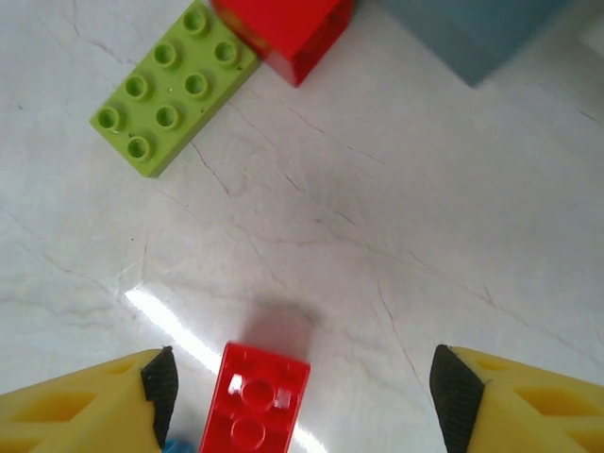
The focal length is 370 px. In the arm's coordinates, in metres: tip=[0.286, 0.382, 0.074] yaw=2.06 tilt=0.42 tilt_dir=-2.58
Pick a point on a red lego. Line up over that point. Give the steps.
Red lego: pixel (253, 401)
Where the gripper would land: (307, 306)
Error right in the image ≈ -0.020 m
Error up in the image ≈ -0.028 m
Image right, in the arm's axes = (cos(yaw), sin(yaw)) = (cos(2.06), sin(2.06)) = (-0.470, 0.883)
Image up, in the arm's axes = (-sin(yaw), cos(yaw)) = (-0.883, -0.470)
Move = error right × image right + error up × image up = -0.020 × (-0.470, 0.883) + (-0.028) × (-0.883, -0.470) = (0.034, -0.005) m
Goal = tip + move = (0.286, 0.382) + (0.034, -0.005) = (0.320, 0.377) m
Length of the move = √(0.034² + (-0.005)²) = 0.034 m
Lined up already (within 0.02 m)? 0.034 ≥ 0.02, so no
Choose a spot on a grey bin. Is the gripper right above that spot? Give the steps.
Grey bin: pixel (472, 33)
Where the gripper would land: (307, 306)
Error right in the image ≈ 0.046 m
Error up in the image ≈ 0.087 m
Image right, in the arm's axes = (cos(yaw), sin(yaw)) = (cos(2.06), sin(2.06)) = (-0.470, 0.883)
Image up, in the arm's axes = (-sin(yaw), cos(yaw)) = (-0.883, -0.470)
Move = error right × image right + error up × image up = 0.046 × (-0.470, 0.883) + 0.087 × (-0.883, -0.470) = (-0.098, 0.000) m
Goal = tip + move = (0.286, 0.382) + (-0.098, 0.000) = (0.188, 0.382) m
Length of the move = √((-0.098)² + 0.000²) = 0.098 m
Lined up (within 0.02 m)? 0.098 ≥ 0.02, so no
